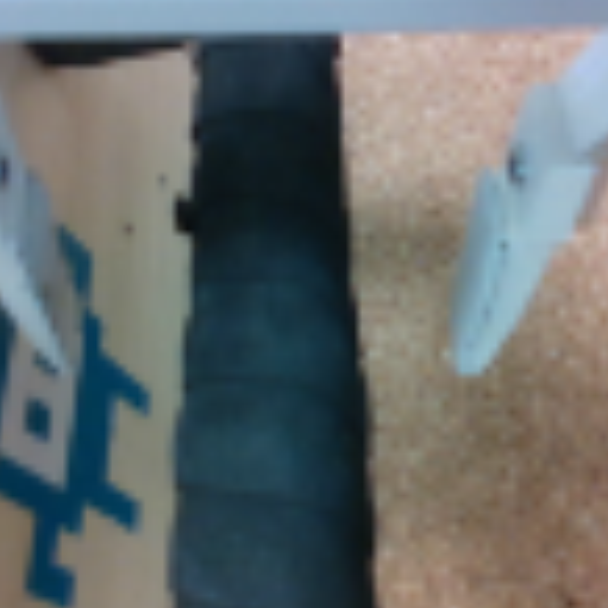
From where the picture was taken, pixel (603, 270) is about 30cm away.
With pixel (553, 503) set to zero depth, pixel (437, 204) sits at 5cm.
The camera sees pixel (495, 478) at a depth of 27cm.
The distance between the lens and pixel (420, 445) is 29cm.
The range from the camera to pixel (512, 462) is 28cm.
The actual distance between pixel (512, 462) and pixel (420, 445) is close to 3cm.
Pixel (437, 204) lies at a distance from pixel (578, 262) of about 5cm.
